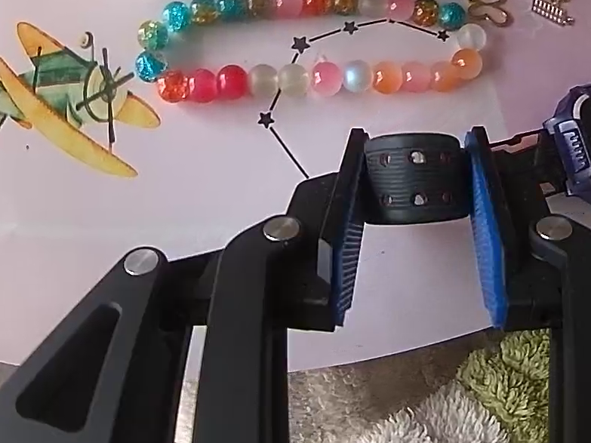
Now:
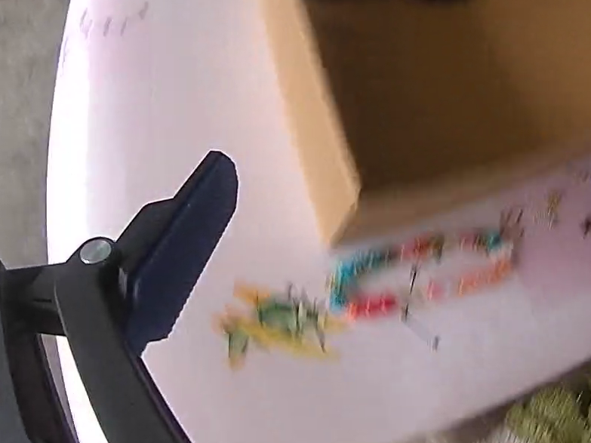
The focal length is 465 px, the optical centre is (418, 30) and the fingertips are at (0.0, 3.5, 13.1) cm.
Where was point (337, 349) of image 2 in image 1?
[133, 155]
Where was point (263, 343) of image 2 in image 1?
[26, 121]
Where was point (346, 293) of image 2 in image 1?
[166, 59]
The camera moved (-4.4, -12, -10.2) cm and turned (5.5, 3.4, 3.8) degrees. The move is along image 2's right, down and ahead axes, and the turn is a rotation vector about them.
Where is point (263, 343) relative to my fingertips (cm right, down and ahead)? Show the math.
In image 1: (26, 121)
Lens distortion: too large to triangulate
Depth ≈ 19.5 cm
Right of the camera ≈ -8.2 cm
Down from the camera ≈ 16.6 cm
Offset = (right, down, depth) - fingertips = (-8.2, 16.6, 19.5) - (0.0, 3.5, 13.1) = (-8.2, 13.1, 6.4) cm
Is that point where the fingertips would close? no
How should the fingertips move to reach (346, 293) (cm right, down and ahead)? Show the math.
In image 1: (166, 59)
Lens distortion: large, but it mostly cancels out here
Corrected for the turn = (166, 59) rotated by (-5.5, -3.4, -3.8) degrees = (130, 125)
Disparity in x = 130 - 346 = -216 px
Pixels from centre = 130 - 418 = -288 px
Depth = (focal length * move right - pixels from centre * move ahead) / disparity = (465 * (-4.4) - (-288) * (-10.2)) / (-216) = (-2046 - 2937.6) / (-216) = -4983.6 / (-216) = 23.1 cm
Right of the camera ≈ -4.1 cm
Down from the camera ≈ 15.0 cm
Offset = (right, down, depth) - fingertips = (-4.1, 15.0, 23.1) - (0.0, 3.5, 13.1) = (-4.1, 11.5, 10.0) cm
Is that point where the fingertips would close? no
